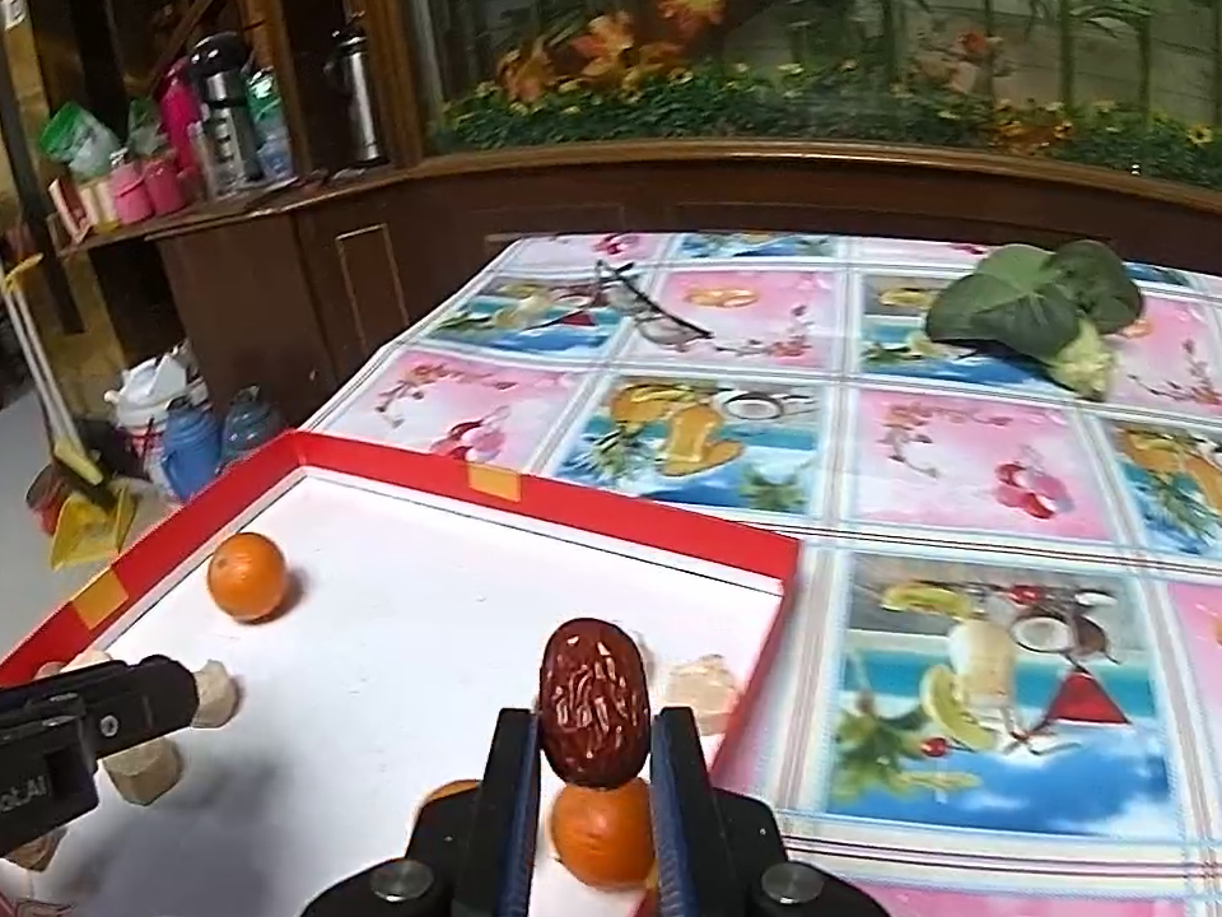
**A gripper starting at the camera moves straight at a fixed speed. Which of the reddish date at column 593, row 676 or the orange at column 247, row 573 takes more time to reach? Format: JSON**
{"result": "the orange"}

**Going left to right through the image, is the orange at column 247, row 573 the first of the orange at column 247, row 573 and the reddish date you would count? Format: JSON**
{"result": "yes"}

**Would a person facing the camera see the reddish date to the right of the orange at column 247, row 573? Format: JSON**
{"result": "no"}

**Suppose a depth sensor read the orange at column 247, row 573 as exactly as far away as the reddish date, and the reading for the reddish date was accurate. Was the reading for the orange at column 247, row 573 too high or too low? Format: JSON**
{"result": "too low"}

